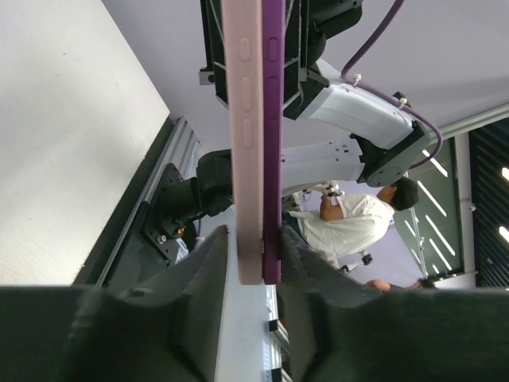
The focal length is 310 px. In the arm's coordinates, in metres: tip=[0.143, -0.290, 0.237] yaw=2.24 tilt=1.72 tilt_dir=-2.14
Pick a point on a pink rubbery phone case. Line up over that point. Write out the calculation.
Pink rubbery phone case: at (241, 13)
Spot straight below the gripper: left of the picture
Error right in the picture ≈ -0.082 m (measured parallel to the ground, though from here the point appears right of the landing spot)
Error up in the picture ≈ -0.014 m
Picture right, in the arm's axes = (cos(yaw), sin(yaw)) = (cos(2.24), sin(2.24)) = (-0.620, 0.784)
Picture up, in the arm's axes = (-sin(yaw), cos(yaw)) = (-0.784, -0.620)
Move = error right × picture right + error up × picture up = -0.082 × (-0.620, 0.784) + (-0.014) × (-0.784, -0.620) = (0.062, -0.056) m
Target = tip + move = (0.143, -0.290) + (0.062, -0.056) = (0.205, -0.346) m
Distance to move = √(0.062² + (-0.056)²) = 0.084 m
Lined up before moving (within 0.02 m)? 0.084 ≥ 0.02, so no
